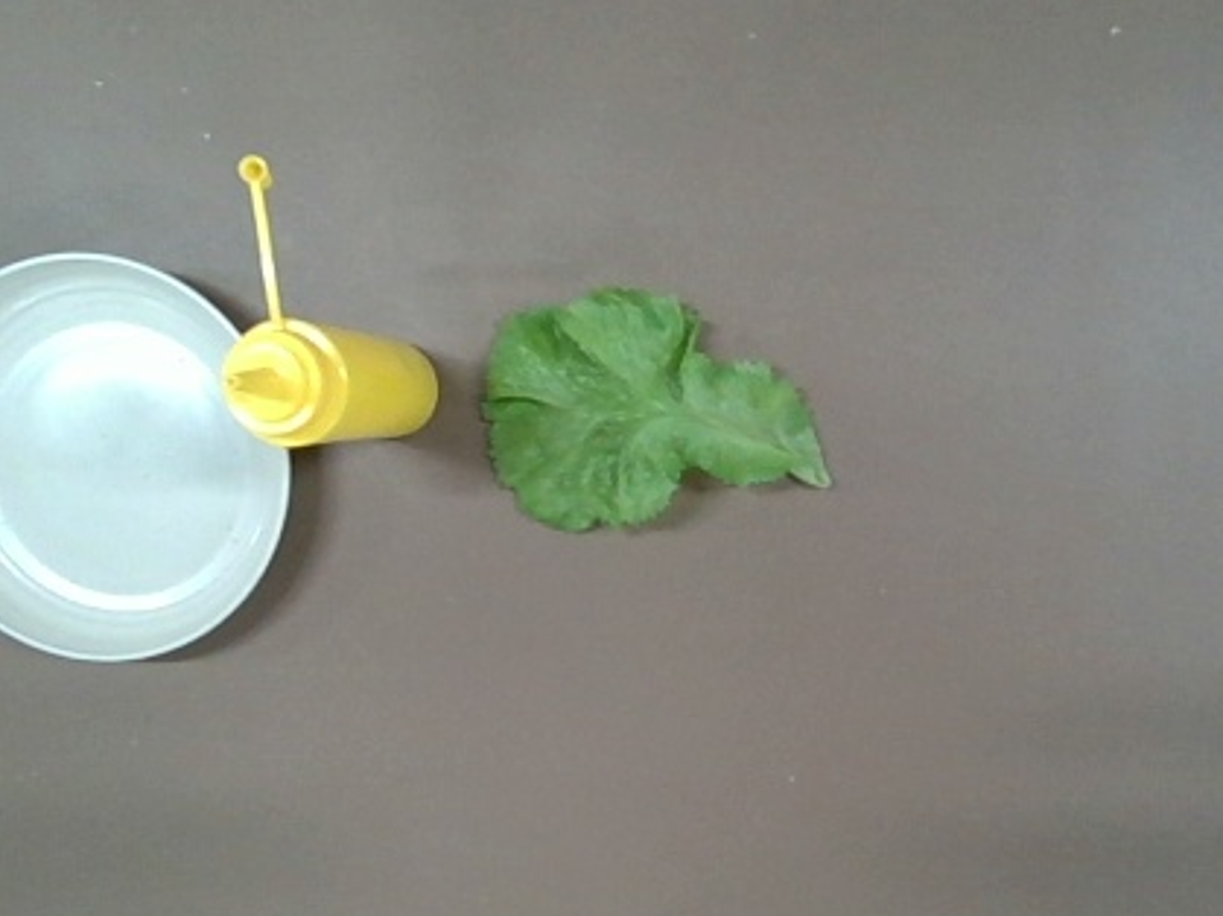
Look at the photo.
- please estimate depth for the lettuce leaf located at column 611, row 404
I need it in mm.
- Approximately 543 millimeters
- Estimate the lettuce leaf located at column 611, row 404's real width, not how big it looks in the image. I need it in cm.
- Approximately 14.3 centimeters
